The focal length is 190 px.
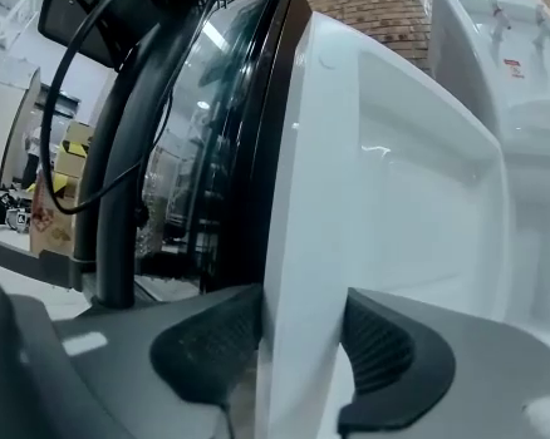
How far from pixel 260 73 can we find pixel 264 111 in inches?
3.01

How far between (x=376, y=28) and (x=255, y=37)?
73.6 centimetres

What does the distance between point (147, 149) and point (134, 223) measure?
93 mm

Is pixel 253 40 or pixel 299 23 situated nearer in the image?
pixel 253 40

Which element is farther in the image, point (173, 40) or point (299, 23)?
point (299, 23)

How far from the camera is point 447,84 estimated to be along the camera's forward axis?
0.904 feet

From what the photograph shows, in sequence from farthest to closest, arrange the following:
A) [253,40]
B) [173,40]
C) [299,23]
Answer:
[299,23], [253,40], [173,40]

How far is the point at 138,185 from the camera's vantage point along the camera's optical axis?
209 mm

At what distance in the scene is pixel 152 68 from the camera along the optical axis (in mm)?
188

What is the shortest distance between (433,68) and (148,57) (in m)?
0.704

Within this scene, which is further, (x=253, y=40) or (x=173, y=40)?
(x=253, y=40)

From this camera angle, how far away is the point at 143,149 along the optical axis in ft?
0.674

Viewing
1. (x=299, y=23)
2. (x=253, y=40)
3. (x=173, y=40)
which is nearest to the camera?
(x=173, y=40)

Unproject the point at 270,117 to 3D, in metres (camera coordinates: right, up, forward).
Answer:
(-0.012, 0.195, 0.333)

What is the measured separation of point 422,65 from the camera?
454 mm

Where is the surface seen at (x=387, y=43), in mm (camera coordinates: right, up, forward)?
(460, 748, 517)

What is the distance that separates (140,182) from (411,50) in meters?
0.986

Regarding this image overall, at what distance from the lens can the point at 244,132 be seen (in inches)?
11.36

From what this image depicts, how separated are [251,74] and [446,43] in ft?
1.467

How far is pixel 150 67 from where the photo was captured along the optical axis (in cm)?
18.8

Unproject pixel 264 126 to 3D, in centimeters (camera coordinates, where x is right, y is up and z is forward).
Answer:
(-2.3, 17.0, 32.2)

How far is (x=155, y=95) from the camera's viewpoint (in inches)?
7.78

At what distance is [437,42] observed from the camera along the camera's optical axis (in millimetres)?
254
